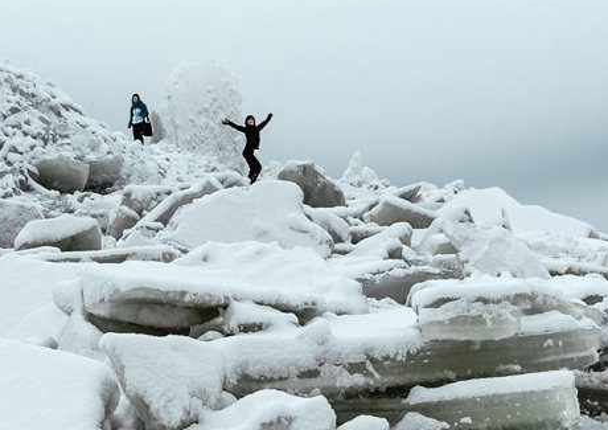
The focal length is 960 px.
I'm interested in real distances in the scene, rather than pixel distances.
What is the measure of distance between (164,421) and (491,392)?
4.26 ft

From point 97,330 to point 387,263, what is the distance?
7.20ft

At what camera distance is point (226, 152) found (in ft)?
56.7

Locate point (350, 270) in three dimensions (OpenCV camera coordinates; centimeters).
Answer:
(24, 29, 522)

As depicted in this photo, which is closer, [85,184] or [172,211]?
[172,211]

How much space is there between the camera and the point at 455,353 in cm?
362

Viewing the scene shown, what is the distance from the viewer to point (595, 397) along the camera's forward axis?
4250 mm

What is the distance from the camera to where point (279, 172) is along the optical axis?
8.33 metres

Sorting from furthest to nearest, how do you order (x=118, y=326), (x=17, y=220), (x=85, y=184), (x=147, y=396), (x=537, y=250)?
(x=85, y=184) → (x=537, y=250) → (x=17, y=220) → (x=118, y=326) → (x=147, y=396)

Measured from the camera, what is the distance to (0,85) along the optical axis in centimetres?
1279

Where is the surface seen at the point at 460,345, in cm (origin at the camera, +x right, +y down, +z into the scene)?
(56, 47, 361)

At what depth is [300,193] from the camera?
717 cm

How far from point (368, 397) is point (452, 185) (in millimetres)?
8300

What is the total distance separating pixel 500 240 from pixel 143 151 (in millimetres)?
8944

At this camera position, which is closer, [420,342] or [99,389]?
[99,389]

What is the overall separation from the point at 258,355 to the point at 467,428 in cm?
80

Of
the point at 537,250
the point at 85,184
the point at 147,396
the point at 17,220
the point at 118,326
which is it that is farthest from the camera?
the point at 85,184

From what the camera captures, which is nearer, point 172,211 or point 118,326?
point 118,326

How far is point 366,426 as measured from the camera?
123 inches

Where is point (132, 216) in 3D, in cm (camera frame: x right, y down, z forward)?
(-139, 1, 770)

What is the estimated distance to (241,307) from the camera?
12.0ft

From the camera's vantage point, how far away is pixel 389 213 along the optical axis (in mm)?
7448

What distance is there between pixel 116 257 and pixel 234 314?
1941mm
